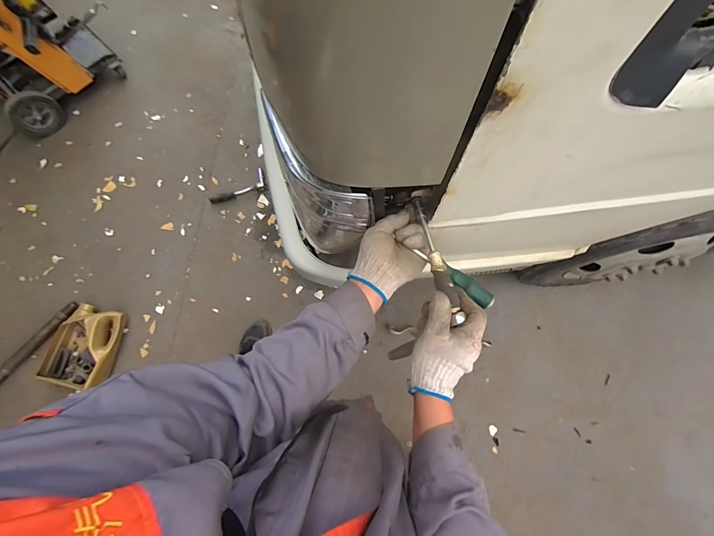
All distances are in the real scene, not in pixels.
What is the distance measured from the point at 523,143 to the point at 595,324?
136.5cm

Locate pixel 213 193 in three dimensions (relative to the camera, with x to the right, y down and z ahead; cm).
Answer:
(-62.9, -32.8, 150.3)

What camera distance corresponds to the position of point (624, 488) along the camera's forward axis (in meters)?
1.229

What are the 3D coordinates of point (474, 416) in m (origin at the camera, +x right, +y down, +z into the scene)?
(0.435, 0.550, 1.269)

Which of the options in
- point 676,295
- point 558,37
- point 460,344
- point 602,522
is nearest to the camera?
point 558,37

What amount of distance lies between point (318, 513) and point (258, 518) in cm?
6.3

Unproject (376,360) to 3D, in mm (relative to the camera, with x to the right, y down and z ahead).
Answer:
(76, 364, 1355)

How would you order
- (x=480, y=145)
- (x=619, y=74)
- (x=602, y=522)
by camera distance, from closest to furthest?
(x=619, y=74) → (x=480, y=145) → (x=602, y=522)

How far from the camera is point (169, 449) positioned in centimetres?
24.7

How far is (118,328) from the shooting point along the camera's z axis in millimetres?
1303

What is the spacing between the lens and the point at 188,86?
1.650 meters

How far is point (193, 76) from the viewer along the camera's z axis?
165.1 centimetres

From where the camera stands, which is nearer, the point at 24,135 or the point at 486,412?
the point at 486,412

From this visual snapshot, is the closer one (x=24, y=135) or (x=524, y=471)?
(x=524, y=471)

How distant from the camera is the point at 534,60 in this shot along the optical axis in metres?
0.237

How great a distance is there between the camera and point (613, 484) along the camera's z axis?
1233 mm

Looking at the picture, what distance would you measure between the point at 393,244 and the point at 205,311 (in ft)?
3.673

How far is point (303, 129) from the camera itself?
0.410 m

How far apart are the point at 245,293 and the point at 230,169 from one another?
1.885ft

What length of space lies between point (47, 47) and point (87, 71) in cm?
17.3

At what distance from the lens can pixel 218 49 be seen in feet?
5.546

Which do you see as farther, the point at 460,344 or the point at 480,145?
the point at 460,344

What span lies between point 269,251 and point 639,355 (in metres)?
1.548
